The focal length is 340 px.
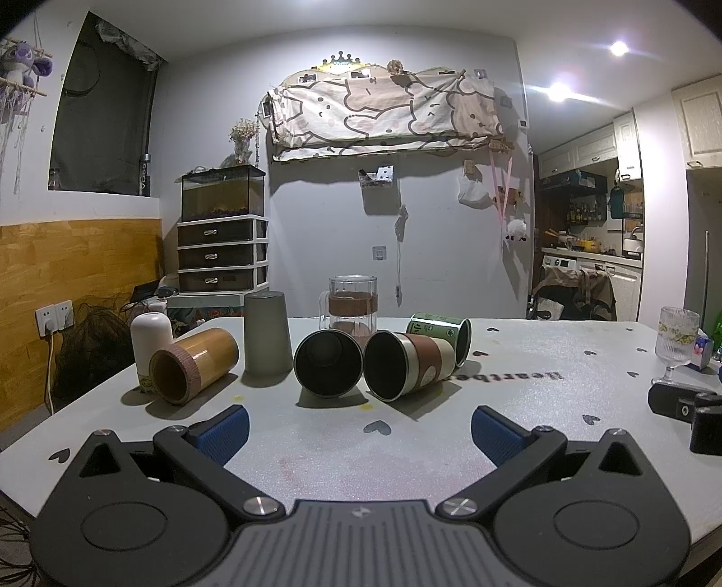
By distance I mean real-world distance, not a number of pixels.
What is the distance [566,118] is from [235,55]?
89.41 inches

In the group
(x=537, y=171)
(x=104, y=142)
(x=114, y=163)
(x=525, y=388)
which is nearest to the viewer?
(x=525, y=388)

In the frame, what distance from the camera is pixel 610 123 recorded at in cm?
161.7

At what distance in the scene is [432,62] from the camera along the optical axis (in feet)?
3.562

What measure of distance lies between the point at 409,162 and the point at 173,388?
3.948 ft

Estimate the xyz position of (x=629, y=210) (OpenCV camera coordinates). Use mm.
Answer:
(1850, -815, 1652)

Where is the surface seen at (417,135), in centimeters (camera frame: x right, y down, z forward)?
(22.6, -76.0, 115.5)

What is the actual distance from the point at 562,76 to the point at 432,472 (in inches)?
83.86

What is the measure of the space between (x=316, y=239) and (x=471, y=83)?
3.146 feet

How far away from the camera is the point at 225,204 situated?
113.6 cm

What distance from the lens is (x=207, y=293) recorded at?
3.844ft

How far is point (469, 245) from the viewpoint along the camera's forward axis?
1.295m

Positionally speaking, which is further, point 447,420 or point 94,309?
point 94,309

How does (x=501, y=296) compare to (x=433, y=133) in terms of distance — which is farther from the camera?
(x=501, y=296)

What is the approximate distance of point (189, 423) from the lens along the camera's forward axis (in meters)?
0.331

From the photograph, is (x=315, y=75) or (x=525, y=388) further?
(x=315, y=75)

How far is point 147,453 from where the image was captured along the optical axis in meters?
0.081

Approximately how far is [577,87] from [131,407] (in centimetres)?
242.2

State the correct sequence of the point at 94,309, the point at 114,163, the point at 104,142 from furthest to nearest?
the point at 114,163, the point at 104,142, the point at 94,309

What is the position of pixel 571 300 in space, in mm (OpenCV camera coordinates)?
(930, -125, 1272)

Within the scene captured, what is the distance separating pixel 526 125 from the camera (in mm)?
1129

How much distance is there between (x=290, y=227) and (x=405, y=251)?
0.481 metres

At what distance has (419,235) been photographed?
130.4 cm
